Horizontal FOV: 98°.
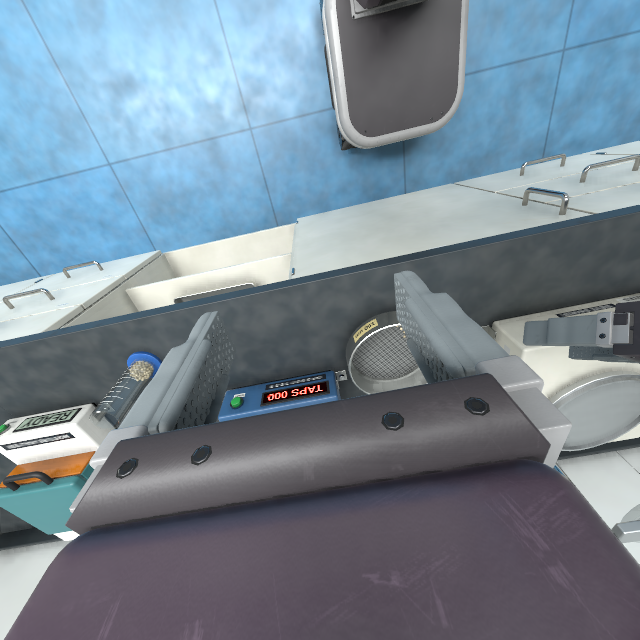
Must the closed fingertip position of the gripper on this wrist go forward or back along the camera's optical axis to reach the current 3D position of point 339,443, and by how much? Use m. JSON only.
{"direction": "back", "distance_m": 0.096}

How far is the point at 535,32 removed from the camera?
3.227 feet

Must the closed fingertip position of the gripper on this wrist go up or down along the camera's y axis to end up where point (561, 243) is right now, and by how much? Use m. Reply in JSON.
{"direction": "up", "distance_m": 0.139}

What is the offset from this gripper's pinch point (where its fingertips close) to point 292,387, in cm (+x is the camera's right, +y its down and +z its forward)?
(-5.5, 15.2, 45.1)

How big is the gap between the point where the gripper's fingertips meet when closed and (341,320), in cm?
42.2

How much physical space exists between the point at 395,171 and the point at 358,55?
0.460m

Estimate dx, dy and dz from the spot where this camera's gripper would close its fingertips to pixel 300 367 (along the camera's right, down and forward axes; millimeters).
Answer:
(-39, 113, 481)

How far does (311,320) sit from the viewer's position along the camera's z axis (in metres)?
0.569

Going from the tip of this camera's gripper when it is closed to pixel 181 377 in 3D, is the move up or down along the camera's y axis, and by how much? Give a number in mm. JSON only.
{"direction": "down", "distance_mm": 25}

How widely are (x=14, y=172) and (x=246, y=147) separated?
0.953 m

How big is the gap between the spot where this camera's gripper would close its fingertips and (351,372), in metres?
0.464

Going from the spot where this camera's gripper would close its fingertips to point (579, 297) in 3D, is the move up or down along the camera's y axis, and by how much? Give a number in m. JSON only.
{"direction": "up", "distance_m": 0.044}

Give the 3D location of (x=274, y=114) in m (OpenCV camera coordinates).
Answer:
(-0.177, -0.798, 1.067)

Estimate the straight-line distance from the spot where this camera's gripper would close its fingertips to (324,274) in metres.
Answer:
0.395

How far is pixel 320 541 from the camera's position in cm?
4.3

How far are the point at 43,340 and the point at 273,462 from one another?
0.749 meters

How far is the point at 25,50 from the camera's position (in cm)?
94.0

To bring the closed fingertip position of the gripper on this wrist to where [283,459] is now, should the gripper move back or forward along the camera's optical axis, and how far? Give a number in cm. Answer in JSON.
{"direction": "back", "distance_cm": 9.7}

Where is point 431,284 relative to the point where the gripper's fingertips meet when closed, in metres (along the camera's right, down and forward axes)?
(0.225, -0.066, 0.387)

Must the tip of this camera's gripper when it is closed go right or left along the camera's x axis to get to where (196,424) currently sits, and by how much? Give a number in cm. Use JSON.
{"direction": "left", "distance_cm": 4.2}
